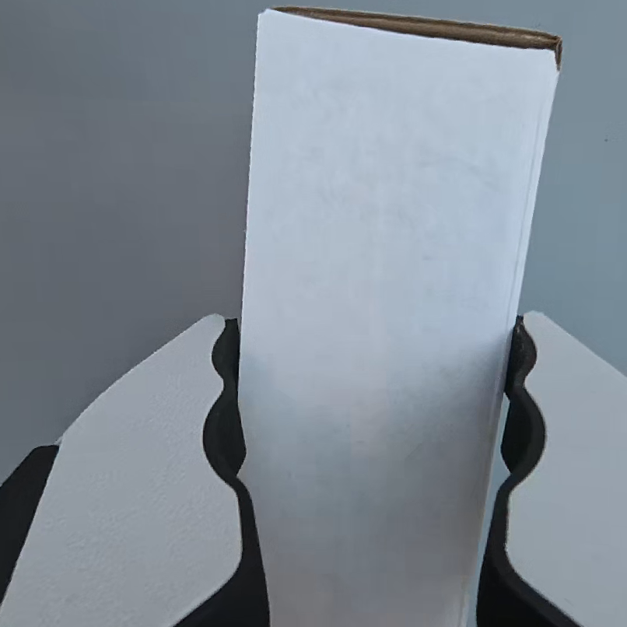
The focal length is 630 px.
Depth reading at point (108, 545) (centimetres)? About 7.6 cm.
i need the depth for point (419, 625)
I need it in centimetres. About 12.9 cm.
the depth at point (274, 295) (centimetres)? About 11.9 cm.
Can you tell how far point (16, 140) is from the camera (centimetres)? About 22.8 cm.
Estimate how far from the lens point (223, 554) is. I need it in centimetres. About 7.4 cm.
